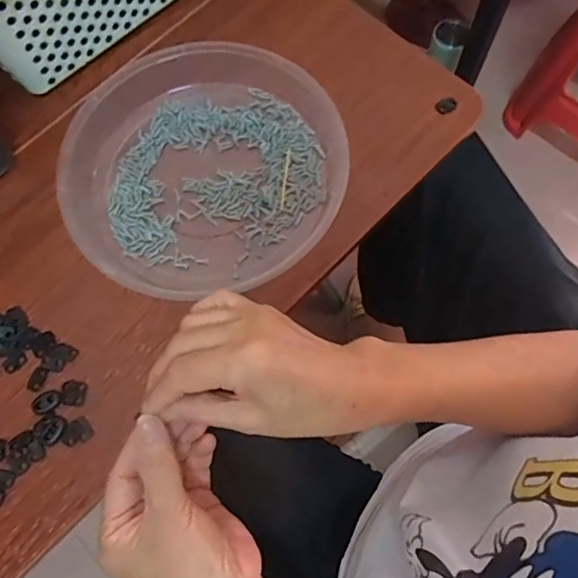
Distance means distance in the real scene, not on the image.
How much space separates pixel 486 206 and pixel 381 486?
28.6cm

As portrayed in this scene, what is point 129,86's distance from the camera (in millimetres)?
468

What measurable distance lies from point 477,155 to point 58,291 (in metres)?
0.420

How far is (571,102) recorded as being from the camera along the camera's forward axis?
925mm

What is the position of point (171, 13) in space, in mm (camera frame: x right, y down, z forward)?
(-117, -275, 518)

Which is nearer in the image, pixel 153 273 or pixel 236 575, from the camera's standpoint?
pixel 236 575

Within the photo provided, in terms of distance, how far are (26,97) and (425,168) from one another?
1.213ft

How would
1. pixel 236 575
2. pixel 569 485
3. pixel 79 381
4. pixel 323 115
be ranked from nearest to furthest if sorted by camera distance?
pixel 569 485 → pixel 236 575 → pixel 79 381 → pixel 323 115

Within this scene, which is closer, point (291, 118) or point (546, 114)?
point (291, 118)

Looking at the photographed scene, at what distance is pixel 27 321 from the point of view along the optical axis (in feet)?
1.396

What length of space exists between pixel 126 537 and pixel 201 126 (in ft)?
1.115

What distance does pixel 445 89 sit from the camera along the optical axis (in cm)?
47.1

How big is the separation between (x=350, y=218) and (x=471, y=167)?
0.167 meters

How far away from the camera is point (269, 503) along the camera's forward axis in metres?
0.430

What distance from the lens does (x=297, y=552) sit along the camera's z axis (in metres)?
0.408

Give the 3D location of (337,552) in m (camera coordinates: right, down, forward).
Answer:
(0.040, 0.214, 0.423)

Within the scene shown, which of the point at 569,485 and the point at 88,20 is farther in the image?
the point at 88,20

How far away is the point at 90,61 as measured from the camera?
499mm

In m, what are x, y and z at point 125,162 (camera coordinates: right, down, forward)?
(-0.147, -0.113, 0.465)

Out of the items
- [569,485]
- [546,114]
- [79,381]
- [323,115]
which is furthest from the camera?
[546,114]

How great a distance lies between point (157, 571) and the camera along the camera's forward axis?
0.278 m

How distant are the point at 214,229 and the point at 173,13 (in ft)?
0.798

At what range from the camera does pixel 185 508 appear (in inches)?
11.33
